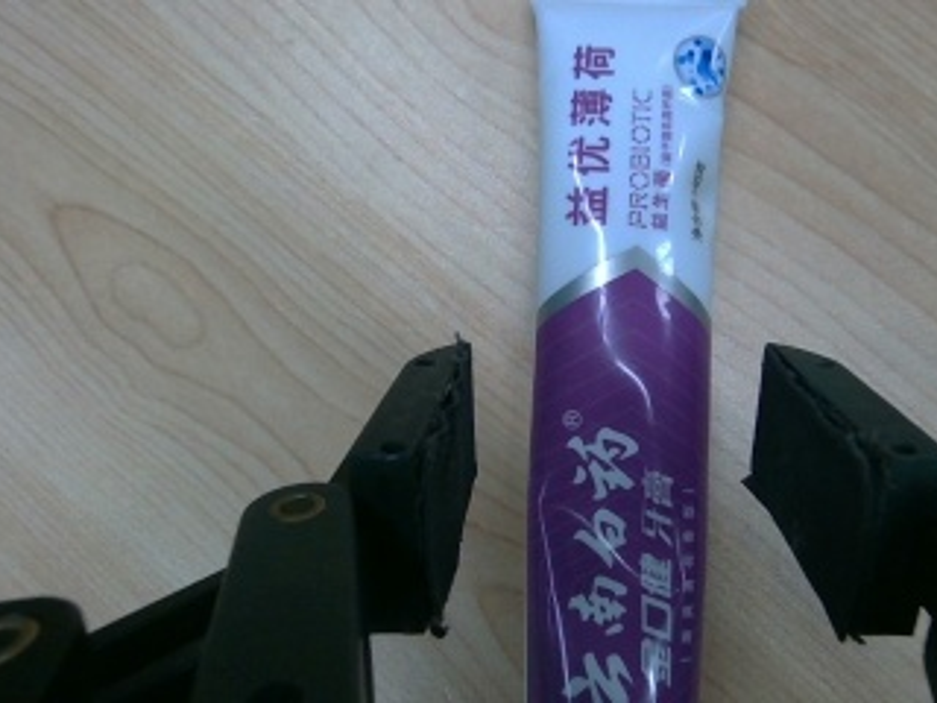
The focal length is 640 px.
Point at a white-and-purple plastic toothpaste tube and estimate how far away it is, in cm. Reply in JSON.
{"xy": [636, 54], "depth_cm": 12.7}
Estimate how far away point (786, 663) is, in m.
0.134
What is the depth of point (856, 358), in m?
0.138
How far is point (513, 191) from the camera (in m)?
0.140
